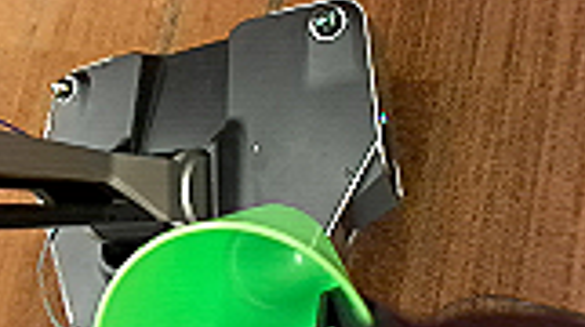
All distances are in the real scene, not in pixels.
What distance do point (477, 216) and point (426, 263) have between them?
0.132 metres

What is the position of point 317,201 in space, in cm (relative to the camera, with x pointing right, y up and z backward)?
(3.4, -5.0, -43.4)

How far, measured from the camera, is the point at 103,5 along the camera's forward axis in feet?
3.492

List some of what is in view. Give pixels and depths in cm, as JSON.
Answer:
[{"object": "green bowl", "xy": [227, 285], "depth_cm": 17.4}]

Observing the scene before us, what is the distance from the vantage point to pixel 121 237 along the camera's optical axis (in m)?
0.474

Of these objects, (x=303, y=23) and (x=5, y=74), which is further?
(x=5, y=74)

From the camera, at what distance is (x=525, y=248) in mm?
597

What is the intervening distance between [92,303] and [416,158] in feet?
2.105

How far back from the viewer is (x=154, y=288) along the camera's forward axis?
0.152m

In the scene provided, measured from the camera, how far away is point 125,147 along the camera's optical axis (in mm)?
567

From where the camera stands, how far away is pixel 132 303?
5.74 inches

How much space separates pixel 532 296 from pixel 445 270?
0.480 feet

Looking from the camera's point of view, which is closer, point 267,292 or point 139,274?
point 139,274

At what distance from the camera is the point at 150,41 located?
0.973 metres

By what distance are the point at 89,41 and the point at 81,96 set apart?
57.6 cm

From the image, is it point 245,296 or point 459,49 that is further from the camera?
point 459,49

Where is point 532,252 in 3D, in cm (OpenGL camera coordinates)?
(43.4, -16.1, -59.3)

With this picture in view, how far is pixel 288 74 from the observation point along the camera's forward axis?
1.604ft
